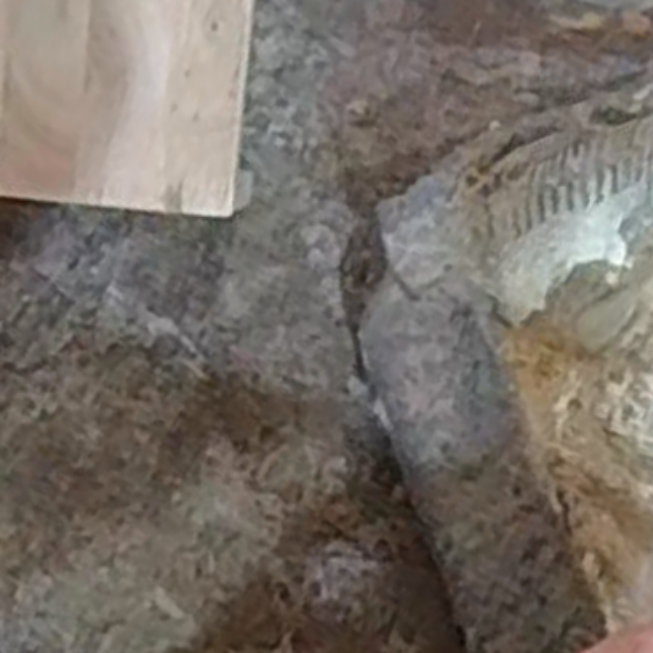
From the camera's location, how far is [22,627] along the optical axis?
2.202ft

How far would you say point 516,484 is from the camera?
583mm

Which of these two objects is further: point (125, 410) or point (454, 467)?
point (125, 410)

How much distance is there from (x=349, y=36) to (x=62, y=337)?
0.256 m

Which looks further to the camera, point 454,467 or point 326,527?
point 326,527

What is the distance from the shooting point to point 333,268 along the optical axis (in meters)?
0.757

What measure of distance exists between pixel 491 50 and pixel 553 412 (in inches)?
9.55

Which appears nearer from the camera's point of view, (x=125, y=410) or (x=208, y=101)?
(x=208, y=101)

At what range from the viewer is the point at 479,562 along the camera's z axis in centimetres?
60.0

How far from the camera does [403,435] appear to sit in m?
0.636

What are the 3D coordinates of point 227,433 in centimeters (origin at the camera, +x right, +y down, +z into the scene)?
(-5.2, 5.6, 71.4)

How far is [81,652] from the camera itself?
67.1 centimetres

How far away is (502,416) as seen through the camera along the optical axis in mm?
595

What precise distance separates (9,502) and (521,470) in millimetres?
273

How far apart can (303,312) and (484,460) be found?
18.2cm

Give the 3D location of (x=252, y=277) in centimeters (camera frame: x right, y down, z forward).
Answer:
(-4.1, -2.8, 75.9)

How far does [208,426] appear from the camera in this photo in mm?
716

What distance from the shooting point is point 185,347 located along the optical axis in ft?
2.425

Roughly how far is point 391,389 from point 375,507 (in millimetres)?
82

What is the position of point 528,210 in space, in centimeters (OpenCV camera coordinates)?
(10.2, -5.9, 68.6)

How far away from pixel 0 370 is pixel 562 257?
30.6cm
